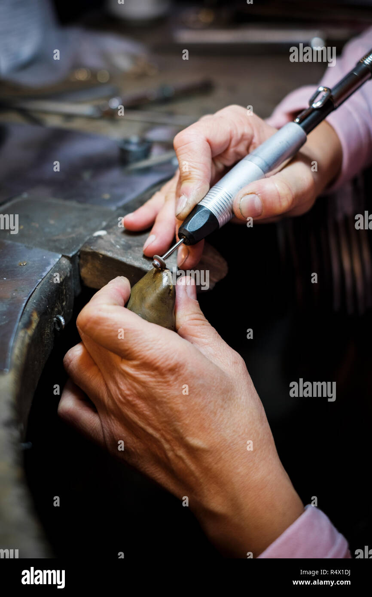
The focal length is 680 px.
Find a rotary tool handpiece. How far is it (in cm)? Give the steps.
Position in the image: (239, 180)
Opposite edges: (180, 238), (300, 126)
Apparent size = √((300 - 180)² + (238 - 126)²) = 164 px
Real size ≈ 10.5 cm
Distance = focal length × real size / apparent size = 680 × 10.5 / 164 = 43.5 cm
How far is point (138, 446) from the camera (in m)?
0.423
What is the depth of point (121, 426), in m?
0.427
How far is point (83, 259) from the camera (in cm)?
45.9
